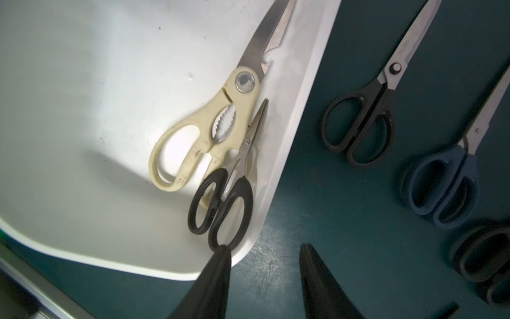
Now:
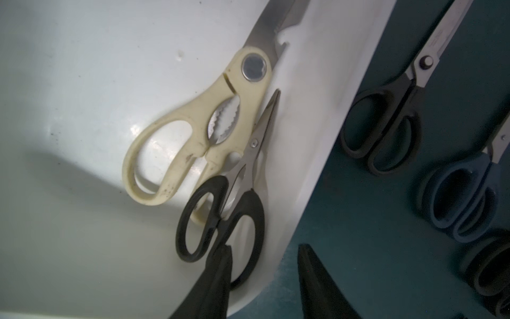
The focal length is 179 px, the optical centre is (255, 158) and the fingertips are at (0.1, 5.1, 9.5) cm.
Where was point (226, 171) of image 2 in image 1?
[226, 164]
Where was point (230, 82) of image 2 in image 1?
[228, 94]
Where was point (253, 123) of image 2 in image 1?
[246, 125]
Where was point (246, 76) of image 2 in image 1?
[240, 89]
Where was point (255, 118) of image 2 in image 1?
[248, 121]
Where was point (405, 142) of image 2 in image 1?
[383, 137]
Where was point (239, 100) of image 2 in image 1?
[235, 107]
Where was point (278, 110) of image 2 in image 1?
[267, 114]
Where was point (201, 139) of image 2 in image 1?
[206, 139]
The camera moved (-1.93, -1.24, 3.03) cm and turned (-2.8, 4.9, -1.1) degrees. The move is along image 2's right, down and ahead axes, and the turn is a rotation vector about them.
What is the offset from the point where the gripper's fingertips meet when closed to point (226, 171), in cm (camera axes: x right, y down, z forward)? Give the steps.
Same point in image 1: (226, 164)
Lens distortion: small
Corrected for the turn = (226, 164) rotated by (2.8, -4.9, 1.1) degrees = (210, 155)
Shift in x = 210 − 226 = -16 px
Pixels from centre = 210 − 255 = -45 px
Depth = (focal length × move right − pixels from centre × move ahead) ÷ shift = (179 × (-1.93) − (-45) × 3.03) ÷ (-16) = (-345.47 − (-136.35)) ÷ (-16) = -209.12 ÷ (-16) = 13.1 cm
Right of the camera = (x − centre x) × depth ÷ focal length = (226 − 255) × 13.1 ÷ 179 = -2.1 cm
Down from the camera = (y − centre y) × depth ÷ focal length = (171 − 158) × 13.1 ÷ 179 = 1.0 cm
From the fingertips = (right, down, depth) − fingertips = (-2.1, 1.0, 13.1) − (0.1, 5.1, 9.5) = (-2.2, -4.1, 3.6) cm
Is that point where the fingertips would close? no
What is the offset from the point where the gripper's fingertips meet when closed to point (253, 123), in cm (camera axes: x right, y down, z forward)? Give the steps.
Same point in image 1: (246, 125)
Lens distortion: small
Corrected for the turn = (246, 125) rotated by (2.8, -4.9, 1.1) degrees = (231, 115)
Shift in x = 231 − 253 = -22 px
Pixels from centre = 231 − 255 = -24 px
Depth = (focal length × move right − pixels from centre × move ahead) ÷ shift = (179 × (-1.93) − (-24) × 3.03) ÷ (-22) = (-345.47 − (-72.72)) ÷ (-22) = -272.75 ÷ (-22) = 12.4 cm
Right of the camera ≈ -0.1 cm
Down from the camera ≈ -2.2 cm
From the fingertips = (right, down, depth) − fingertips = (-0.1, -2.2, 12.4) − (0.1, 5.1, 9.5) = (-0.2, -7.3, 2.9) cm
Is that point where the fingertips would close? no
